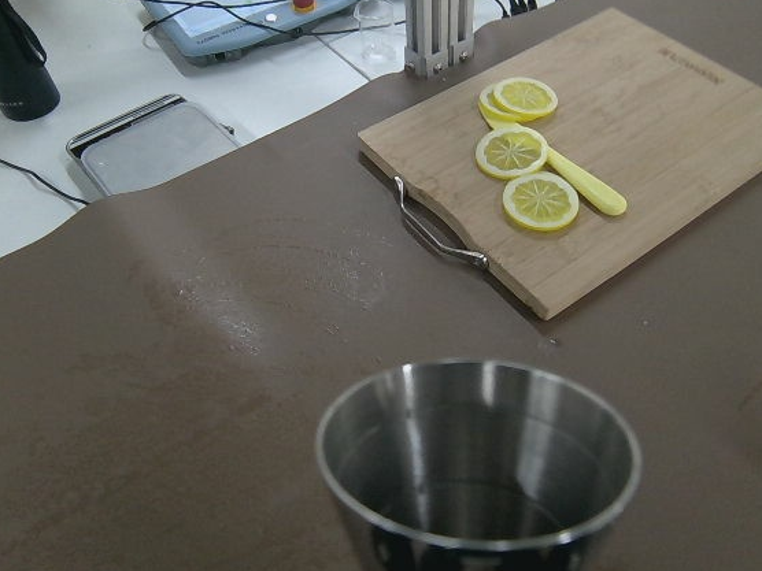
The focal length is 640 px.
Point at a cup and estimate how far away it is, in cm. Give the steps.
Location: (372, 14)
Endpoints: (359, 30), (392, 28)
Apparent span = √((392 − 359)² + (30 − 28)²) = 33 px
True span ≈ 4.5 cm
Depth = focal length × true span ÷ apparent span = 640 × 4.5 ÷ 33 = 87.3 cm
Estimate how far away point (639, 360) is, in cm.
42.9
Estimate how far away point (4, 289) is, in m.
0.484
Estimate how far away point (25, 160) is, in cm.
73.9
